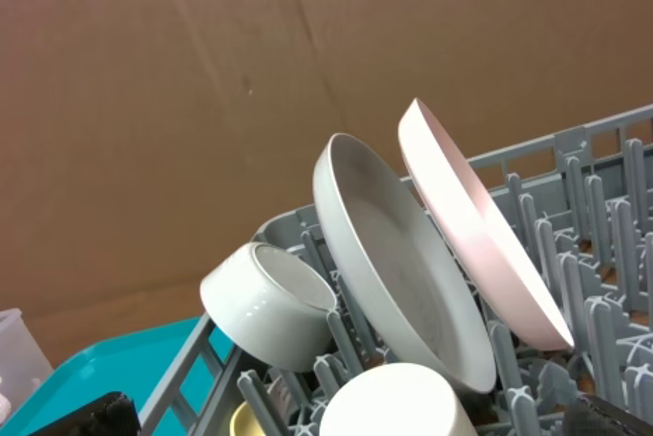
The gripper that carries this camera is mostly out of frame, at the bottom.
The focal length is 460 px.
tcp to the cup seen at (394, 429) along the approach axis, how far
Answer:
0.052m.
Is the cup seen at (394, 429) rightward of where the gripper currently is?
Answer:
Yes.
